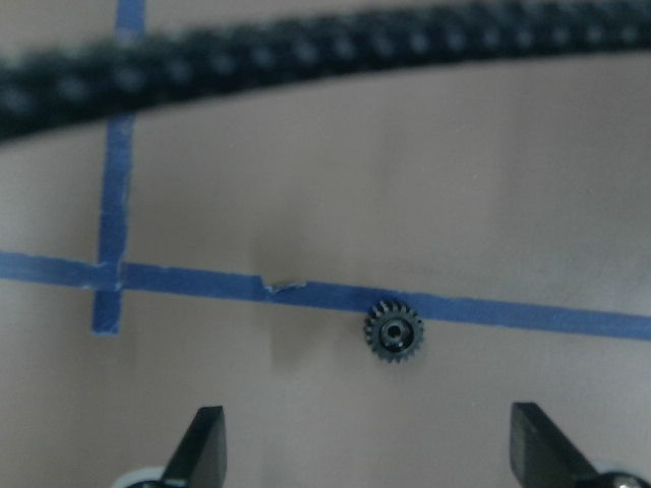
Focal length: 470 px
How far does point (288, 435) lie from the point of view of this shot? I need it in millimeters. 185 mm.
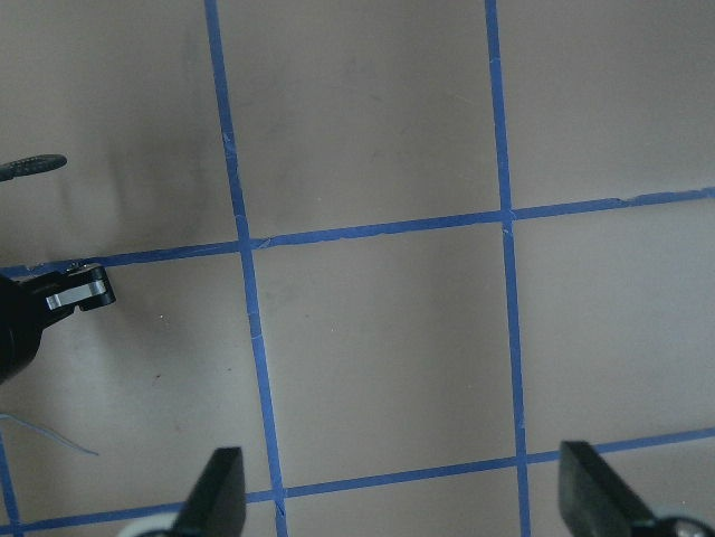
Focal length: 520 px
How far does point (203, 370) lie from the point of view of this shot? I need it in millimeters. 477 mm.
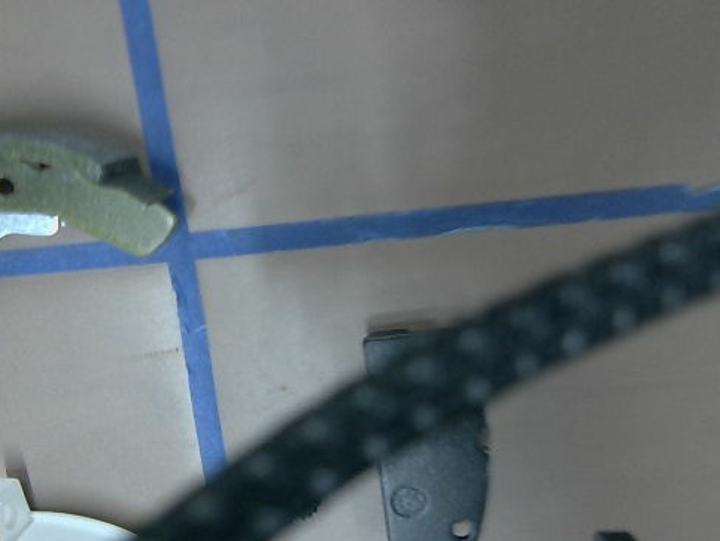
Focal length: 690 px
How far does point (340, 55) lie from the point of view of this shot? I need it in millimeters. 232 mm.
